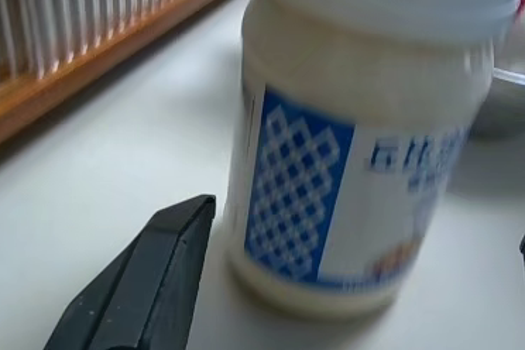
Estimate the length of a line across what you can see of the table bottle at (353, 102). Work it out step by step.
Actual span: about 5.5 cm
Edge pixels: (241, 84), (471, 121)
Span in the image = sqrt((471 - 241)^2 + (121 - 84)^2) = 233 px
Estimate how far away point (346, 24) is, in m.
0.11
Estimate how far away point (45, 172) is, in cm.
18.3
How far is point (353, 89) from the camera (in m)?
0.12
